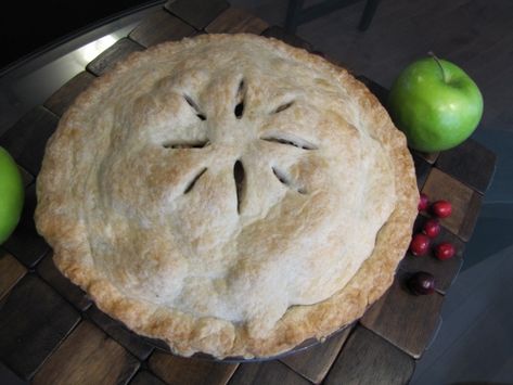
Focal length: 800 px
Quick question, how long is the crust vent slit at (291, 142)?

3.9 centimeters

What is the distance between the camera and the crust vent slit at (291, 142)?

56.2 centimeters

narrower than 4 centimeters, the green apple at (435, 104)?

no

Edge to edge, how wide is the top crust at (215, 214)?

25.8 centimeters

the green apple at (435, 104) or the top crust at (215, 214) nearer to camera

the top crust

